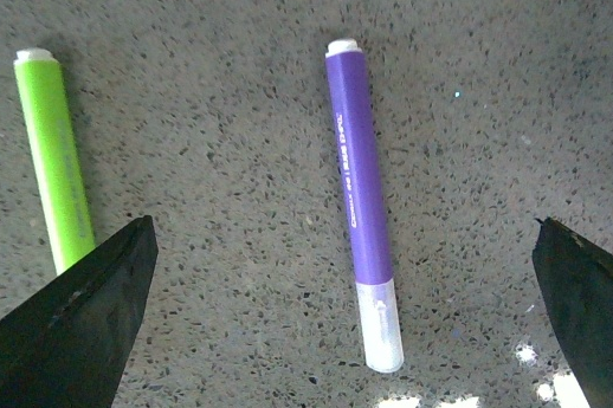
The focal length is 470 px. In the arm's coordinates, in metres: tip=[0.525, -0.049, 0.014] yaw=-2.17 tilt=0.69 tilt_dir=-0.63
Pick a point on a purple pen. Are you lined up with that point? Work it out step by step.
Purple pen: at (344, 59)
Going straight down, the gripper lands at: (310, 228)
Error right in the image ≈ 0.011 m
Error up in the image ≈ 0.066 m
Image right, in the arm's axes = (cos(yaw), sin(yaw)) = (cos(-2.17), sin(-2.17)) = (-0.564, -0.826)
Image up, in the arm's axes = (-sin(yaw), cos(yaw)) = (0.826, -0.564)
Move = error right × image right + error up × image up = 0.011 × (-0.564, -0.826) + 0.066 × (0.826, -0.564) = (0.048, -0.046) m
New position = tip + move = (0.525, -0.049) + (0.048, -0.046) = (0.573, -0.095) m
Length of the move = √(0.048² + (-0.046)²) = 0.066 m
Lined up (within 0.02 m)? 0.066 ≥ 0.02, so no
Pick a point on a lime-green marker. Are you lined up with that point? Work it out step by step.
Lime-green marker: at (37, 69)
Going straight down, the gripper lands at: (310, 228)
Error right in the image ≈ -0.106 m
Error up in the image ≈ 0.057 m
Image right, in the arm's axes = (cos(yaw), sin(yaw)) = (cos(-2.17), sin(-2.17)) = (-0.564, -0.826)
Image up, in the arm's axes = (-sin(yaw), cos(yaw)) = (0.826, -0.564)
Move = error right × image right + error up × image up = -0.106 × (-0.564, -0.826) + 0.057 × (0.826, -0.564) = (0.107, 0.055) m
New position = tip + move = (0.525, -0.049) + (0.107, 0.055) = (0.632, 0.006) m
Length of the move = √(0.107² + 0.055²) = 0.120 m
Lined up (within 0.02 m)? 0.120 ≥ 0.02, so no
